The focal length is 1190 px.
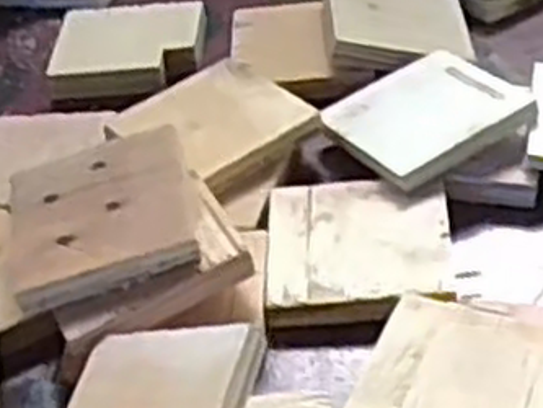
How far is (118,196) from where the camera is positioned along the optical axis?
1.851 feet

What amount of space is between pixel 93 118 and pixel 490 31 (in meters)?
0.255

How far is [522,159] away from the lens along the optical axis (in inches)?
24.14

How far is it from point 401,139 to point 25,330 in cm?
21.5

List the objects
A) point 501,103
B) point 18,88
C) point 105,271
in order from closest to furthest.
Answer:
point 105,271 → point 501,103 → point 18,88

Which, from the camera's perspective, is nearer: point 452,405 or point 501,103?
point 452,405

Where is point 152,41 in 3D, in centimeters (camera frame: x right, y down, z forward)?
(-7.3, -9.9, 72.7)

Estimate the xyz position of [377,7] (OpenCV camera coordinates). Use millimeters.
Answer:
(65, -120, 720)

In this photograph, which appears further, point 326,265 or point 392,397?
point 326,265

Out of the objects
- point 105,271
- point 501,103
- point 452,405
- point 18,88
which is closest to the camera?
point 452,405

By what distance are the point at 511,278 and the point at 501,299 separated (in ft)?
0.047

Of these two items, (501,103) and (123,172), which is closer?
(123,172)

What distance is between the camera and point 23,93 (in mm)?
743

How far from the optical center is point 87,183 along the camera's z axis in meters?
0.572

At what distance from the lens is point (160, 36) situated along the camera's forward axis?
73.1 cm

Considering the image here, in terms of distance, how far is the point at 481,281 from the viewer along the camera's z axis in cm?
57.7

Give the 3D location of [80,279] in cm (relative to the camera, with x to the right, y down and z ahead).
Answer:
(-8.6, 3.4, 54.4)

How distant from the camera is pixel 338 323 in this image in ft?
1.823

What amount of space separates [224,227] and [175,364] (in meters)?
0.080

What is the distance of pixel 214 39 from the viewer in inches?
30.26

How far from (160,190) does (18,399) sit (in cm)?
11.6

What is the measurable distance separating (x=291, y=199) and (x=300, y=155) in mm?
57

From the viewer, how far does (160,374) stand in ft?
1.641
